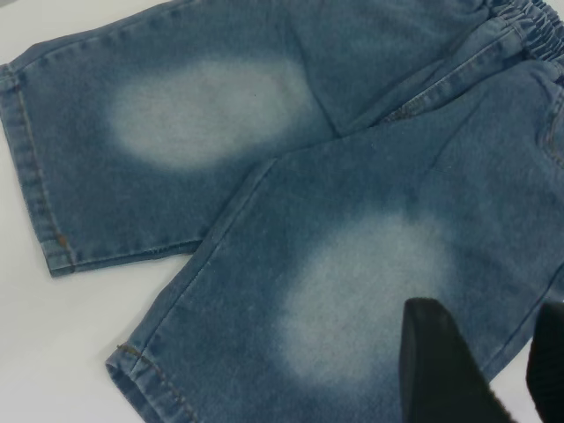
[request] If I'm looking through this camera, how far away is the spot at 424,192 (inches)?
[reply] 17.7 in
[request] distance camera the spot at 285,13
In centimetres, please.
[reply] 51.8 cm
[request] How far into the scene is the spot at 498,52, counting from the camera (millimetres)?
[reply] 497 mm
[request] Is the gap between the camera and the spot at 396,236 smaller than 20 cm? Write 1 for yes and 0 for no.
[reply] 0
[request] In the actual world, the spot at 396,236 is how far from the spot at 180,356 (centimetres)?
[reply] 19.1 cm
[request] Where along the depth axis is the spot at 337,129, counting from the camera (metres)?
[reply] 0.478 m
